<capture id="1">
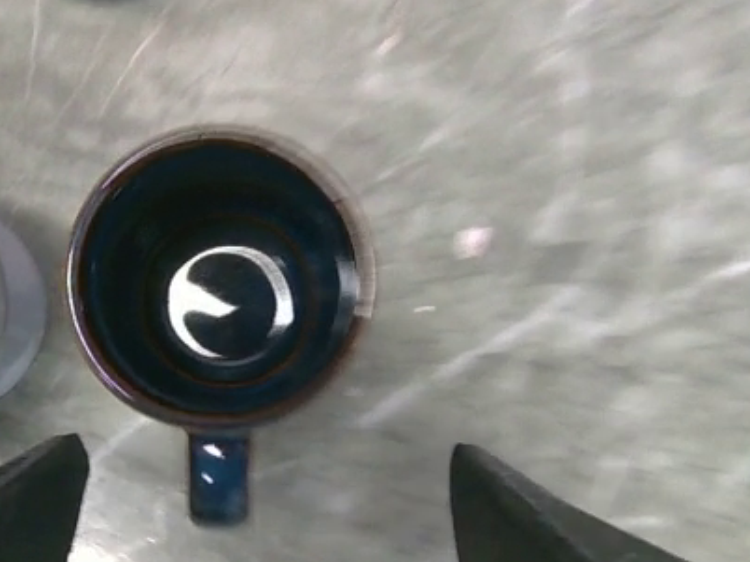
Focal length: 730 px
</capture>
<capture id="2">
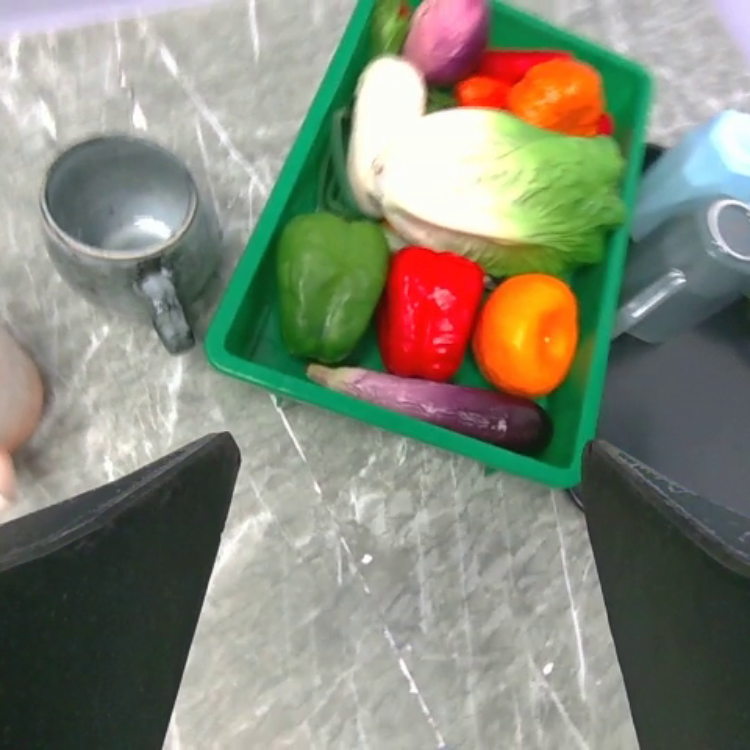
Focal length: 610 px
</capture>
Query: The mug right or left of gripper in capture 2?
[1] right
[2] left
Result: 2
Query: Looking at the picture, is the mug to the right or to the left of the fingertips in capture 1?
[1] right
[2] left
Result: 2
